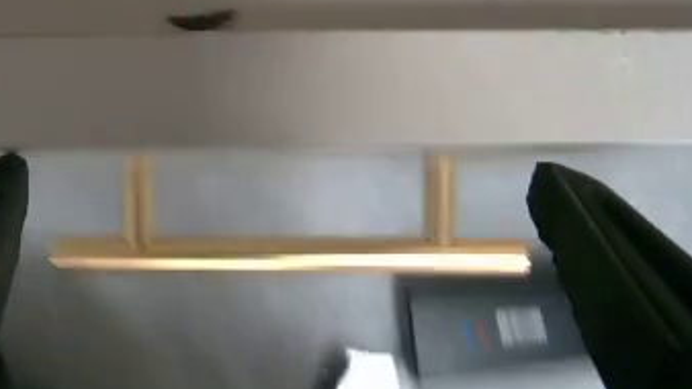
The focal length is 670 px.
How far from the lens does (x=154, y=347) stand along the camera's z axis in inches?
25.46

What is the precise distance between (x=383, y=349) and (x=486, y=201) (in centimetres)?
17.6

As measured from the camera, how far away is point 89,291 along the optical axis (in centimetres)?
63.1

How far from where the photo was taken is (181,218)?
2.063 ft

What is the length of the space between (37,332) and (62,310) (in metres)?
0.035

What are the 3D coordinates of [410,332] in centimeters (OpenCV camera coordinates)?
(5.9, 13.3, 65.9)

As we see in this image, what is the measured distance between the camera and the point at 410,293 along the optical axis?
0.657m

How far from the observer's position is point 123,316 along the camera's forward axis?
63.8 cm

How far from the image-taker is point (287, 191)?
0.642 metres

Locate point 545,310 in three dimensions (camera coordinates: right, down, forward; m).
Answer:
(0.185, 0.110, 0.671)

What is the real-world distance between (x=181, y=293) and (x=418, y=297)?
9.03 inches

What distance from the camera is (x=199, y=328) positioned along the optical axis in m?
0.651

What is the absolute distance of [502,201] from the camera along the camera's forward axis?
0.674 metres

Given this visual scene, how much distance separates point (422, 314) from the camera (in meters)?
0.650

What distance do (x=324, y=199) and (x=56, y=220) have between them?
26.2cm

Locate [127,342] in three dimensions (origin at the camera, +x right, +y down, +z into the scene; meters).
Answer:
(-0.218, 0.149, 0.642)

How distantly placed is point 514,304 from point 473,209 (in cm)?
9.6
